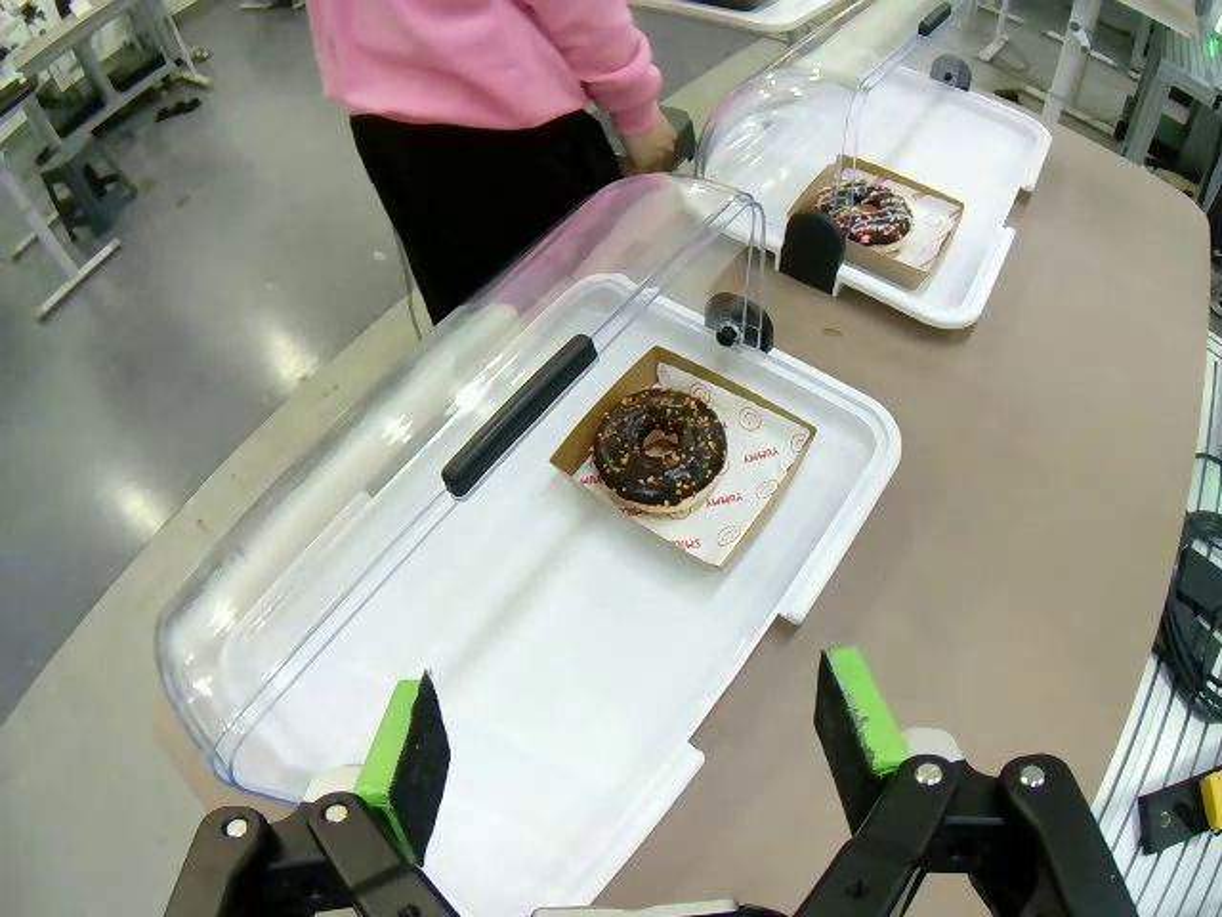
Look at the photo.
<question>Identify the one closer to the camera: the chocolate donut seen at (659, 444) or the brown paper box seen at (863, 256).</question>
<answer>Closer: the chocolate donut</answer>
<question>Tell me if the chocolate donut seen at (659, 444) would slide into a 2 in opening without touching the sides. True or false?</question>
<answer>False</answer>
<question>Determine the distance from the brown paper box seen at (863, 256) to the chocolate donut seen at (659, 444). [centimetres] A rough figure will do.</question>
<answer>roughly 27 cm</answer>
